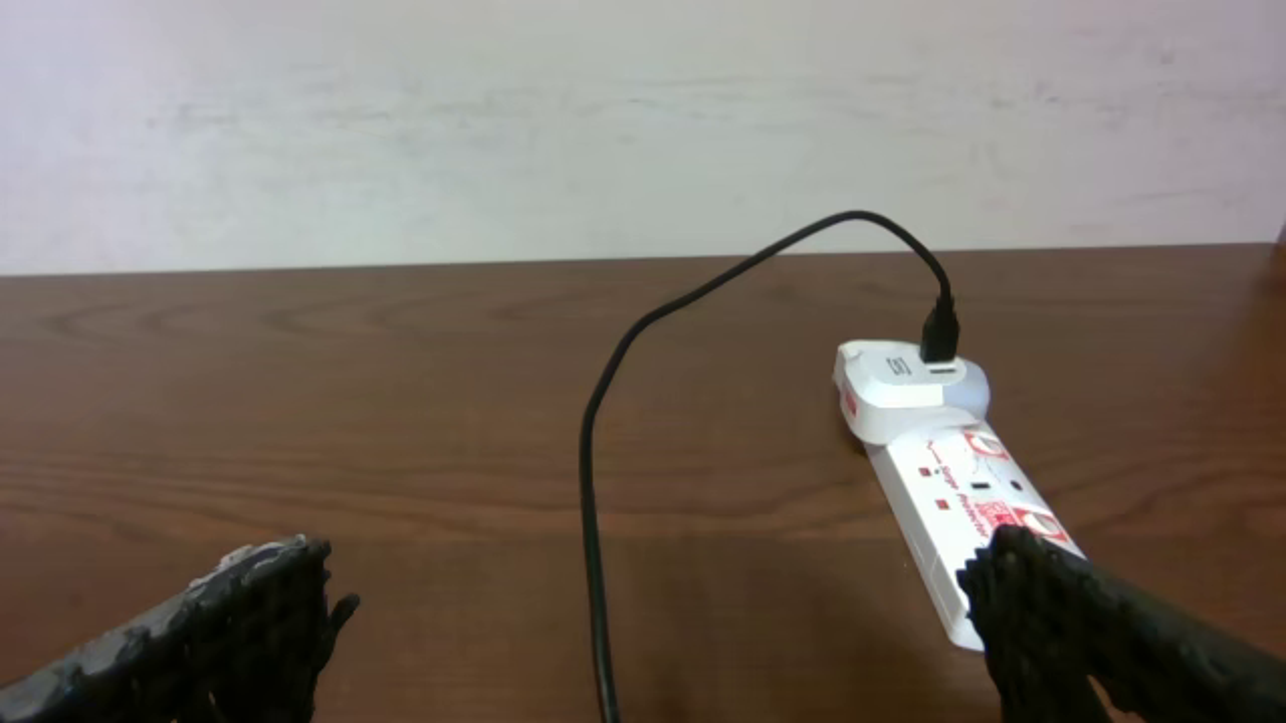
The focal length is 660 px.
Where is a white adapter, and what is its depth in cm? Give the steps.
Position in the image: (913, 402)
Endpoints: (893, 505), (1006, 452)
Span in the image = √((1006 - 893)² + (505 - 452)²) = 125 px
Physical span ≈ 6.5 cm
Depth = focal length × physical span / span in the image = 660 × 6.5 / 125 = 34.3 cm
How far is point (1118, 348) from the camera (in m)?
0.46
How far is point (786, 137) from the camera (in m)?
0.56
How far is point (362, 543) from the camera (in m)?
0.33
